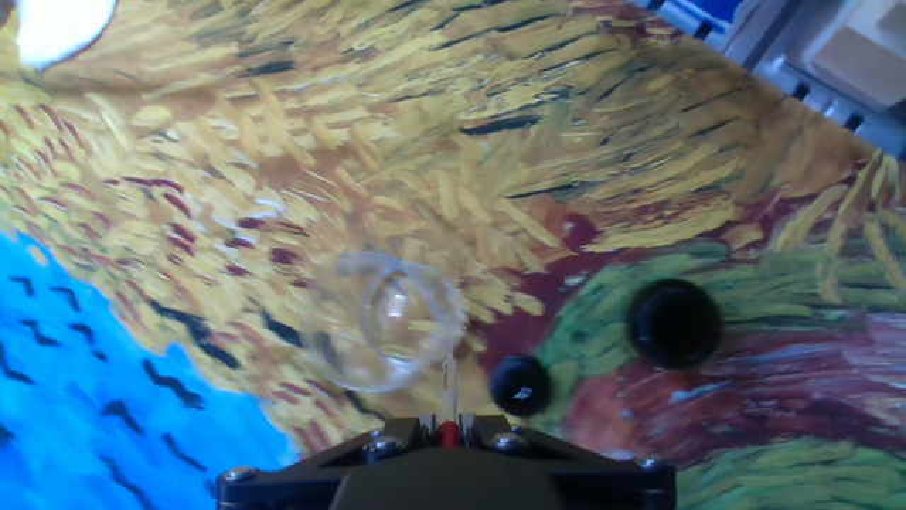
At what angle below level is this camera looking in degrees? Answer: 78
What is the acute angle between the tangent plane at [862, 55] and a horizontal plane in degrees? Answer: 84
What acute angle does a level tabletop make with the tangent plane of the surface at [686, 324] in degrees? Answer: 10
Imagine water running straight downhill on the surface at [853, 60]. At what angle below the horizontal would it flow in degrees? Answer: 85
